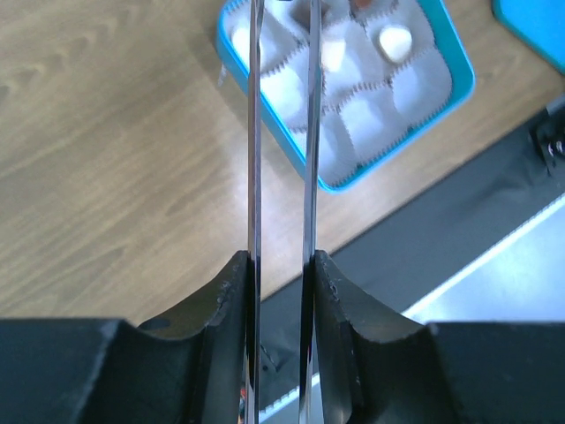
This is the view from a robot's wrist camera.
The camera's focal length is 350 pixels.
Distance from pixel x=48, y=291 to pixel x=429, y=304 in millimeters? A rough figure will do. Tell me briefly.
Just about 425 millimeters.

What's the depth of pixel x=461, y=295 in this frame in millimeters? A rough figure will do. Tell me briefly.
Depth: 441 millimeters.

camera to pixel x=156, y=196 distance pls
Measure in millimeters. A rough figure will do. Tell me briefly.
Its depth is about 338 millimeters.

What's the depth of pixel x=429, y=304 in this frame in millimeters? A rough figure will do. Tell me briefly.
Its depth is about 432 millimeters.

